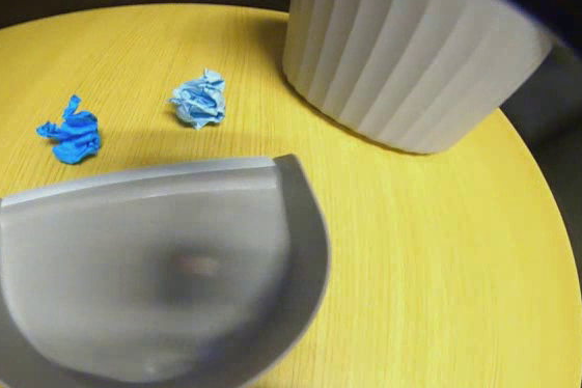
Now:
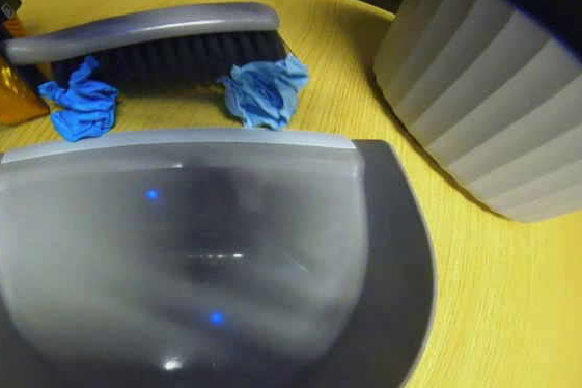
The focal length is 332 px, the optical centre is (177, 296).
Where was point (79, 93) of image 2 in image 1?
[70, 124]
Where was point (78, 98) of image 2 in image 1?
[70, 127]
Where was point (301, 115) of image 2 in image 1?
[233, 111]
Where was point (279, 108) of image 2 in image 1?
[215, 107]
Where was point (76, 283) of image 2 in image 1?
[107, 258]
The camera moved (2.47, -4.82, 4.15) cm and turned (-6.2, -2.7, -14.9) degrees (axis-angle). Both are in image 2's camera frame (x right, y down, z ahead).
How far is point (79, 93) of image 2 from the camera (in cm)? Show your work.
Match in image 1: (70, 124)
Lens distortion: too large to triangulate
Estimated depth ≈ 13.5 cm
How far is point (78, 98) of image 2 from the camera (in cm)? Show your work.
Match in image 1: (70, 127)
Lens distortion: too large to triangulate
Estimated depth ≈ 13.6 cm
